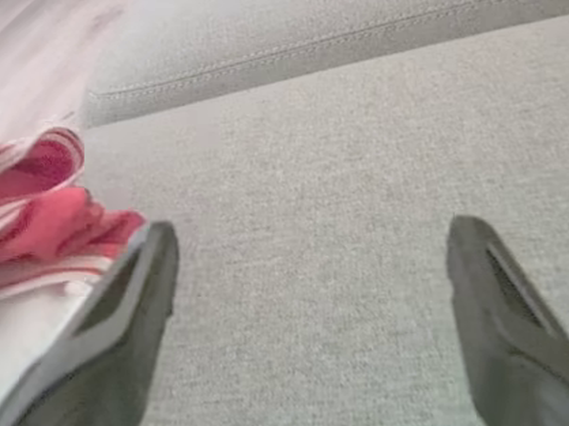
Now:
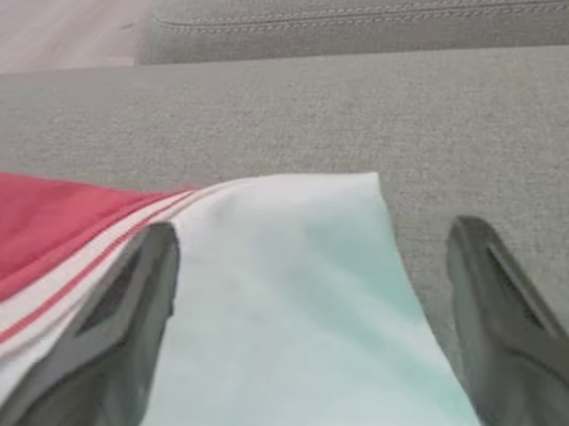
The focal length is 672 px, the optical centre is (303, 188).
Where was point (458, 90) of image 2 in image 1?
[345, 91]
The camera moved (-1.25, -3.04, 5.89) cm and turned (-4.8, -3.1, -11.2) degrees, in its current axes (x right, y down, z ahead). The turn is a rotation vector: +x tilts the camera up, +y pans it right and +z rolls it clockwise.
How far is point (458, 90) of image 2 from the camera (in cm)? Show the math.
Match in image 1: (345, 91)
Lens distortion: small
With the camera's turn undone = (345, 91) rotated by (4.8, 3.1, 11.2) degrees = (406, 46)
Parallax in x = 406 - 458 = -52 px
Pixels from centre = 406 - 303 = 103 px
Depth = (focal length * move right - pixels from centre * move ahead) / parallax = (672 * (-1.25) - 103 * 5.89) / (-52) = (-840 - 606.67) / (-52) = -1446.67 / (-52) = 27.8 cm
